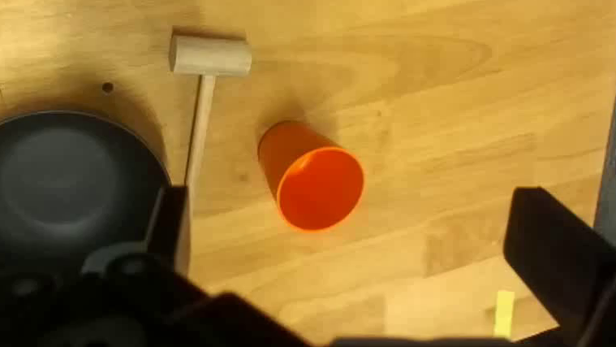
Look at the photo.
**Question:** What's the straight distance from the bowl at (53, 195) over to the cup at (316, 179) in centimetres? Roughly is fine. Number only.
**Answer:** 23

**Question:** Can you see whether the bowl at (53, 195) or the spot at (307, 334) is farther from the camera?
**Answer:** spot at (307, 334)

**Question:** Is the yellow tape strip at (502, 313) further away from the camera than the spot at (377, 25)? (yes/no)
**Answer:** Yes

**Question:** What depth does the camera see the cup at (316, 179) at in centimetres? Roughly is fine. Number only.
**Answer:** 55

**Question:** The spot at (328, 198) — depth in centimetres? Roughly is fine. Number only.
**Answer:** 54

**Question:** Determine whether the spot at (373, 161) is located at a distance greater than 30 centimeters from the camera. (yes/no)
**Answer:** Yes

**Question:** Compute the depth of the spot at (351, 85) in camera coordinates. (Unit: centimetres) Roughly is fine. Number only.
**Answer:** 56

